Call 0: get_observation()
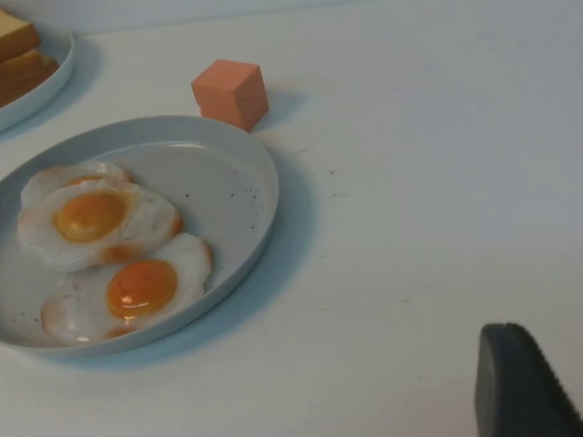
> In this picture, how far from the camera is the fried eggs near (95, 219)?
The depth is 37.2cm.
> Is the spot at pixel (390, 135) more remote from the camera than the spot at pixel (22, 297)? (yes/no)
yes
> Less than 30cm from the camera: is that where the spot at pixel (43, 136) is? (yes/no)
no
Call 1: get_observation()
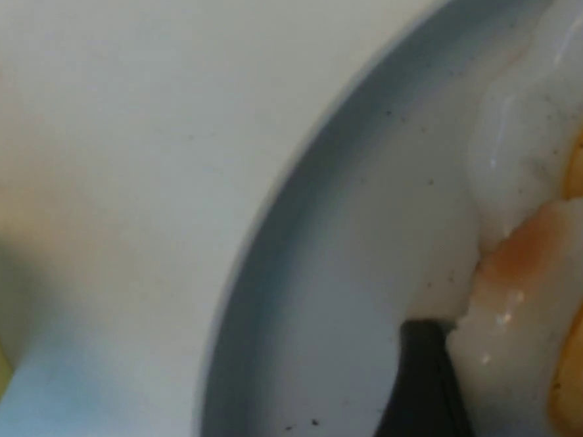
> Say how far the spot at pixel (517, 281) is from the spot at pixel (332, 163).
Approximately 4.3cm.
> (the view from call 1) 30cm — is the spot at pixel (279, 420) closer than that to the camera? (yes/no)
yes
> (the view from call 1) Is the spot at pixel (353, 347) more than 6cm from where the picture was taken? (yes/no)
yes
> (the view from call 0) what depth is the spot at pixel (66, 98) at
Around 52.2cm.
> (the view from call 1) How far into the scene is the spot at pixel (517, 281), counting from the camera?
I'd estimate 9.7cm.
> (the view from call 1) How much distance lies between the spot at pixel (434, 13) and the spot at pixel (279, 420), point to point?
It's about 9.0cm.
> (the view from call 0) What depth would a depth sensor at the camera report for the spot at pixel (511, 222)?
The camera is 34.7cm from the spot at pixel (511, 222).
